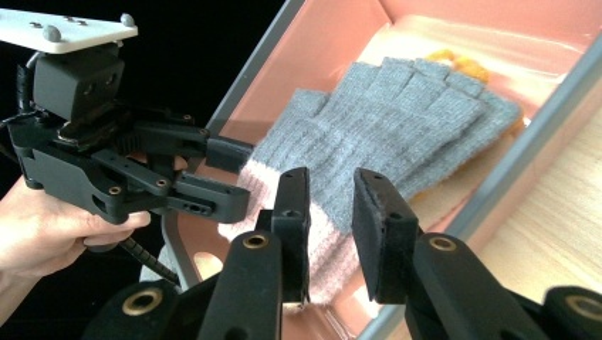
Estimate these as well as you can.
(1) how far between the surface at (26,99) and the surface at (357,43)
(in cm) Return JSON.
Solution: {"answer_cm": 23.8}
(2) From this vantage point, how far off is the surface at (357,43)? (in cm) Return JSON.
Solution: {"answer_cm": 27.2}
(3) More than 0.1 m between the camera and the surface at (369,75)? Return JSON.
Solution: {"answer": true}
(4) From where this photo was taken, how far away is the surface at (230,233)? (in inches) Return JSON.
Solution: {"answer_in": 7.6}
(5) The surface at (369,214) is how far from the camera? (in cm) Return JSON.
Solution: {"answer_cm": 8.0}
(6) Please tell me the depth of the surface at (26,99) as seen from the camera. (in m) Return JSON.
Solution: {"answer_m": 0.170}
